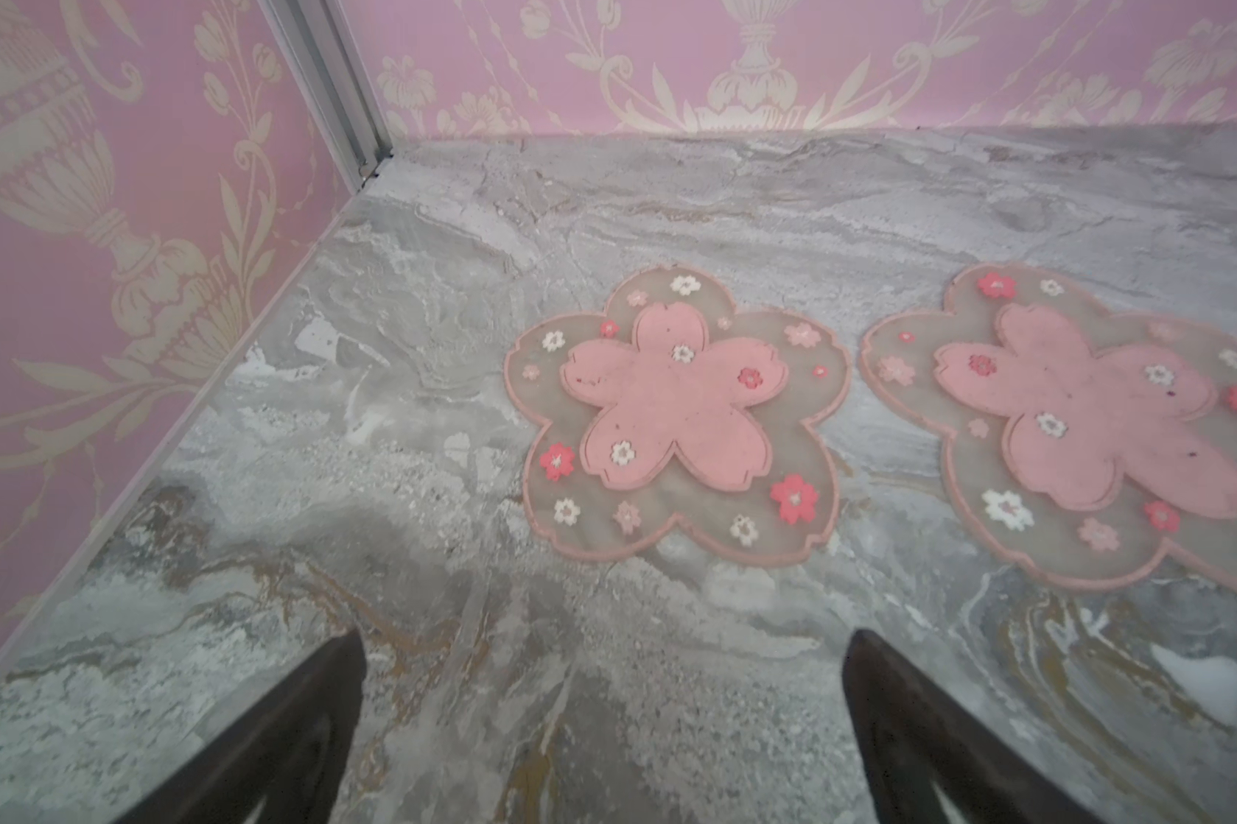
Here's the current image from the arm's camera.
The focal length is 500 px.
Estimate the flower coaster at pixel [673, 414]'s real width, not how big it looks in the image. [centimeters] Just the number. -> 12.7
